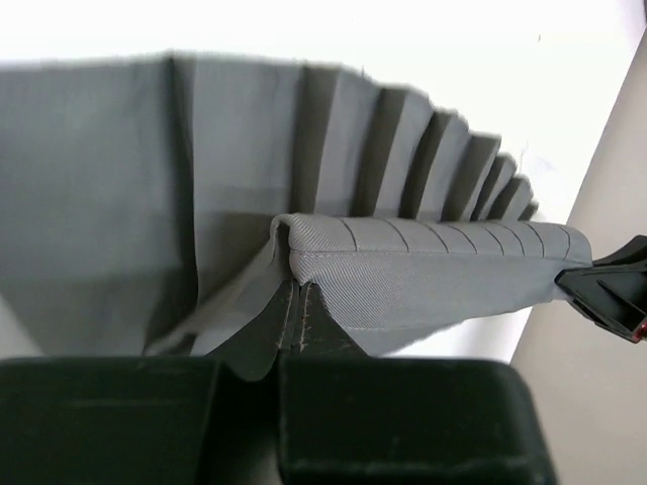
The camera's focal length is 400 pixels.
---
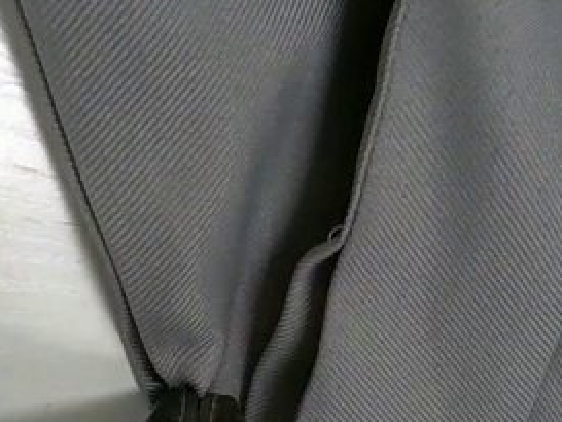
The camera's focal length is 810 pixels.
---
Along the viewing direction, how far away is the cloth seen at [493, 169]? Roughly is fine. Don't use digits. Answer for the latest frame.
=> six inches
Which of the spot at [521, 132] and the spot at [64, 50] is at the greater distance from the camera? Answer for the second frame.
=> the spot at [521, 132]
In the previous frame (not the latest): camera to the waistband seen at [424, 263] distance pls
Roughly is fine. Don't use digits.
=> eight inches
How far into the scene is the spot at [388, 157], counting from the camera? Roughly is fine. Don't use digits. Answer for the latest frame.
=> six inches
